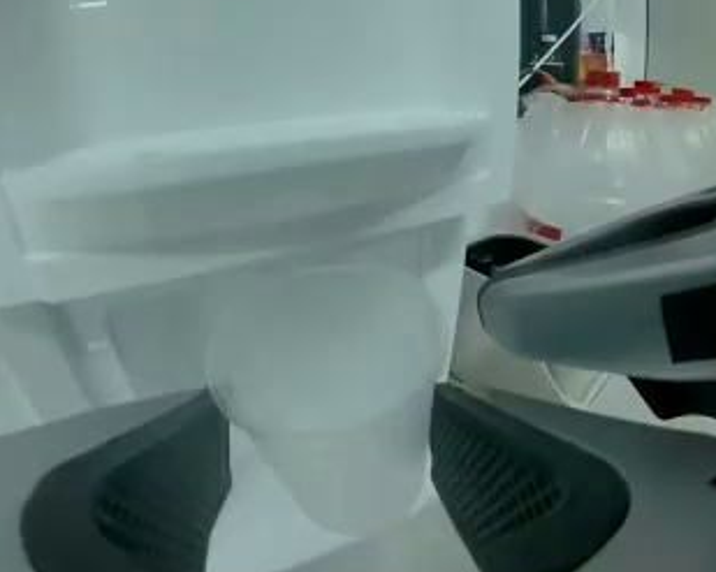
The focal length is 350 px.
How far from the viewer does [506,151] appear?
0.673 ft

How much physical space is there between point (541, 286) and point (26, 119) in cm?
19.7

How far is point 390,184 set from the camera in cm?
15.9

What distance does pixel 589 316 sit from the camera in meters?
0.085

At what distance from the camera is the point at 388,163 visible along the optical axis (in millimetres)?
139

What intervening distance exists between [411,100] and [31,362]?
0.259 m

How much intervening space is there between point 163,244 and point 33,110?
81mm

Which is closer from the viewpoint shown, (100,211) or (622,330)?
(622,330)

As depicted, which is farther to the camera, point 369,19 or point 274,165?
point 369,19

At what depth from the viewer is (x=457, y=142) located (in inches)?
6.05

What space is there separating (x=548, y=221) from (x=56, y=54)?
0.665m

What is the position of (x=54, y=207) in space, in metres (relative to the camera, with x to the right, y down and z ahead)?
(-0.113, -0.025, 0.101)

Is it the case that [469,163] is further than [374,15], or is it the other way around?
[469,163]

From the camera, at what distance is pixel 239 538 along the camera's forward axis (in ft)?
1.017

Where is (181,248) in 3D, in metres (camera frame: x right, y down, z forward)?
(-0.074, -0.014, 0.136)

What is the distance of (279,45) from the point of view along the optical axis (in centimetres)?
14.0

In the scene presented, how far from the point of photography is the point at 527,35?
1.085 metres

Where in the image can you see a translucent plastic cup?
[325, 408]
